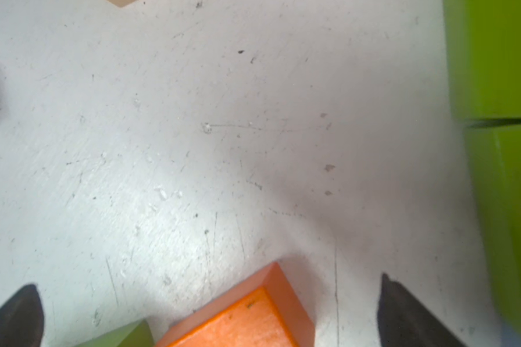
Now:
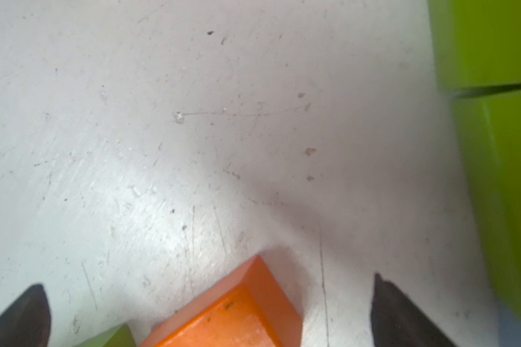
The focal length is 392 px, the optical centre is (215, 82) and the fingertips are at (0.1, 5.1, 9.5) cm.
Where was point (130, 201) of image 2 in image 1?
[156, 203]
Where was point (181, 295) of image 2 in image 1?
[199, 295]
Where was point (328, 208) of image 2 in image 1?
[344, 222]
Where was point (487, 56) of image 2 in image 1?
[499, 90]
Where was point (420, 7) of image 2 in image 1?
[438, 42]
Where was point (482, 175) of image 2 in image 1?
[491, 199]
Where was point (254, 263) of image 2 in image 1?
[272, 268]
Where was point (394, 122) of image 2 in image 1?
[410, 145]
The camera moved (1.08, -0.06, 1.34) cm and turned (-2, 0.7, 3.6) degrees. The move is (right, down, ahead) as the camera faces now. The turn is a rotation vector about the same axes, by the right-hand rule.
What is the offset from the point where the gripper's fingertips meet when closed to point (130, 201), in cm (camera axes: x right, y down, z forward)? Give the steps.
Match in image 1: (156, 203)
Lens distortion: small
Without the rotation = (156, 203) rotated by (2, -0.7, -3.6) degrees = (159, 192)
Parallax in x = 159 - 130 = 29 px
Pixels from centre = 159 - 215 = -56 px
Depth = (focal length × move right - pixels from centre × move ahead) / parallax = (392 × 1.08 - (-56) × 1.34) / 29 = (423.36 - (-75.04)) / 29 = 498.4 / 29 = 17.2 cm
Right of the camera ≈ -3.7 cm
Down from the camera ≈ 4.9 cm
From the fingertips = (right, down, depth) - fingertips = (-3.7, 4.9, 17.2) - (0.1, 5.1, 9.5) = (-3.8, -0.2, 7.7) cm
Between the fingers? no
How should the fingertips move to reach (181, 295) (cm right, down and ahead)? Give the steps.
Match in image 1: (199, 295)
Lens distortion: small
Without the rotation = (199, 295) rotated by (2, -0.7, -3.6) degrees = (207, 278)
Parallax in x = 207 - 181 = 26 px
Pixels from centre = 207 - 215 = -8 px
Depth = (focal length × move right - pixels from centre × move ahead) / parallax = (392 × 1.08 - (-8) × 1.34) / 26 = (423.36 - (-10.72)) / 26 = 434.08 / 26 = 16.7 cm
Right of the camera ≈ -1.4 cm
Down from the camera ≈ 8.5 cm
From the fingertips = (right, down, depth) - fingertips = (-1.4, 8.5, 16.7) - (0.1, 5.1, 9.5) = (-1.5, 3.4, 7.2) cm
Between the fingers? no
